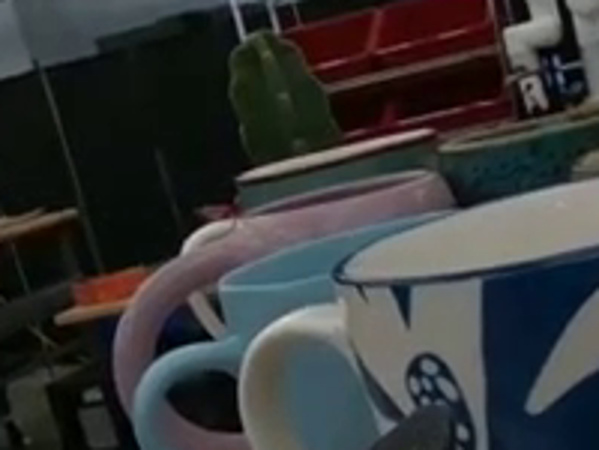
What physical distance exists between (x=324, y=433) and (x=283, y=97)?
51.0 cm

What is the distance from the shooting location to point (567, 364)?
0.136 meters

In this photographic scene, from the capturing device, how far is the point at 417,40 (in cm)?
375.9

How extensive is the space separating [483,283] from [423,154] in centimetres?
26.9

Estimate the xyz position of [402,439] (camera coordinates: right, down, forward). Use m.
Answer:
(0.010, 0.021, 0.093)

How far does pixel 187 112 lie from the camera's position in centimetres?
470.1

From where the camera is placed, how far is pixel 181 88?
15.513 feet

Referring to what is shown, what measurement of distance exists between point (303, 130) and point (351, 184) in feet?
1.052

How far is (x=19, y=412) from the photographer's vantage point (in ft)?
14.793

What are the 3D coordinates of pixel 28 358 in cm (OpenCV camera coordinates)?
(-104.7, 53.7, 411.8)

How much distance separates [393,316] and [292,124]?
545 mm

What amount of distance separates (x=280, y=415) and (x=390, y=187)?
15.0 centimetres

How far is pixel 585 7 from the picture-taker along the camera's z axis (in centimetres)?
276.5

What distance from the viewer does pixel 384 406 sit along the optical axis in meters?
0.163

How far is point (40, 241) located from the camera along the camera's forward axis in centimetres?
428.9

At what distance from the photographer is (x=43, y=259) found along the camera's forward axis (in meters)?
4.309

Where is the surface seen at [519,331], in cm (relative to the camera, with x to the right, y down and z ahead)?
(3.2, 1.5, 13.7)
